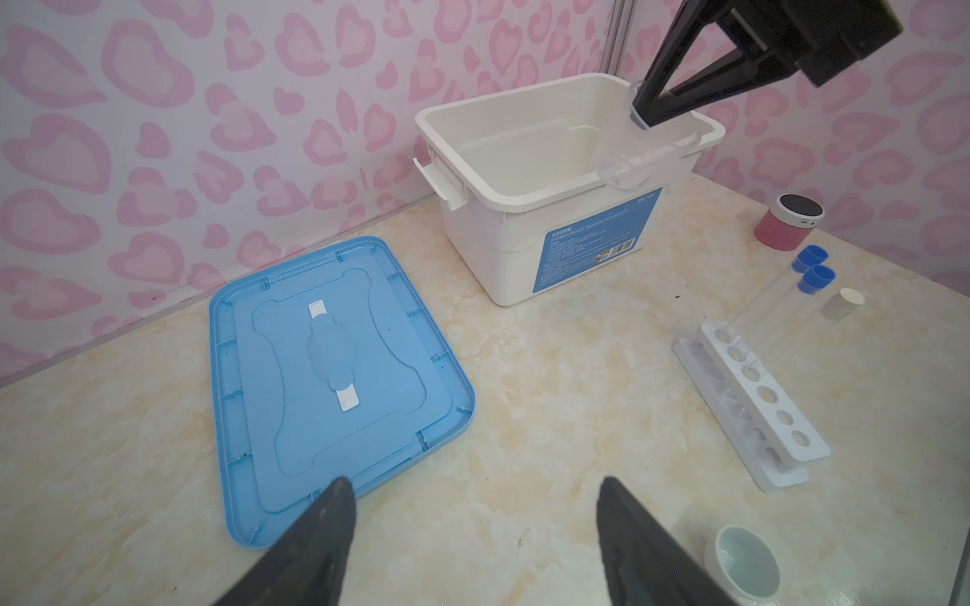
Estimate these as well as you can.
- If you had to nudge the moulded blue lid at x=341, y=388 out of the gripper's reach, which direction, right or left, in the camera frame would you nudge it? Return JSON.
- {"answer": "left"}
- To close the sideways distance to the moulded blue lid, should the arm shift right or left as seen by the wrist camera? Return JSON.
- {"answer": "left"}
